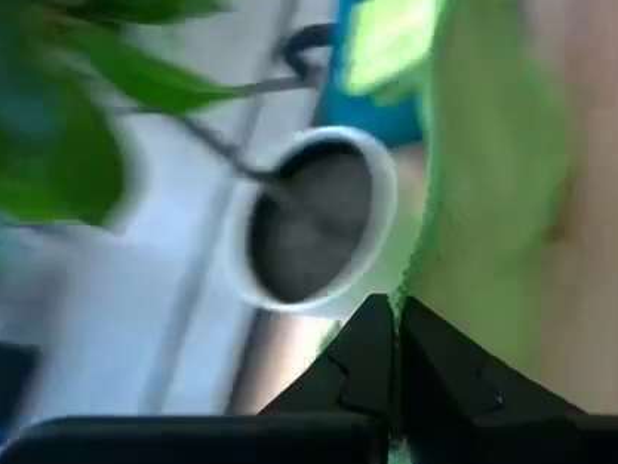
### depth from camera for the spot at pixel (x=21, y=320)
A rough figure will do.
About 251 cm

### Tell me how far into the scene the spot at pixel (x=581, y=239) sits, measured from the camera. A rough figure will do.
About 33 cm

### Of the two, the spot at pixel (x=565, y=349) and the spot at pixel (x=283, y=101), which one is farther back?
The spot at pixel (x=283, y=101)

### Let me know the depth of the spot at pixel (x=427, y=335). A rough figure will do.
About 8 cm

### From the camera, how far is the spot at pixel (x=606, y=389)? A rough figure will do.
About 29 cm

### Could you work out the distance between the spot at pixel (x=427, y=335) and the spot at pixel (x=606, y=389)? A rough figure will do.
About 29 cm

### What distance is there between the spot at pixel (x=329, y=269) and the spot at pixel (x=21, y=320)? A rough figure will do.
About 265 cm

